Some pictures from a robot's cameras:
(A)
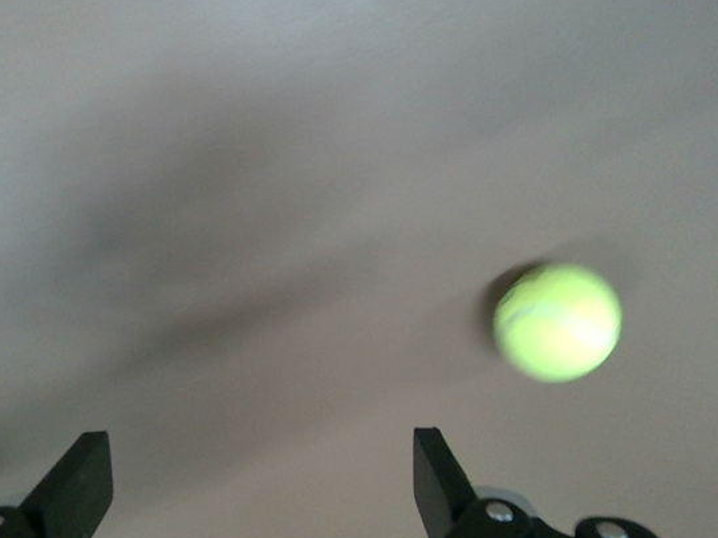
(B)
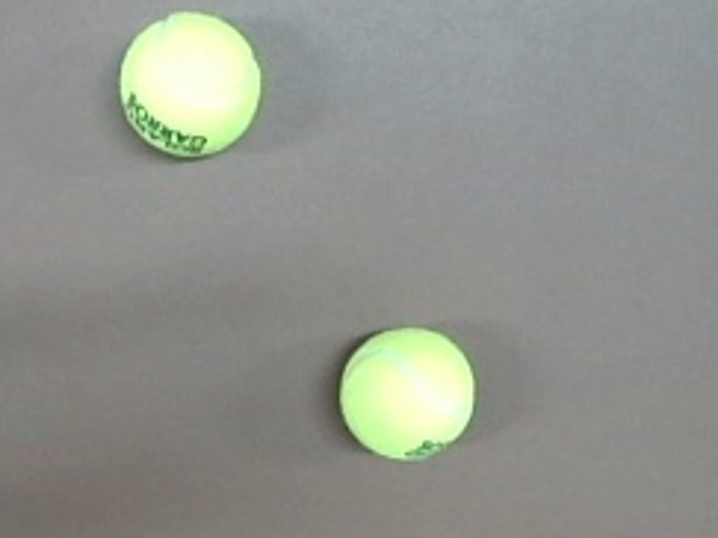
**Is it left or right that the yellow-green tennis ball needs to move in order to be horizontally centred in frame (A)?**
left

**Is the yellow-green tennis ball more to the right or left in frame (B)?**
left

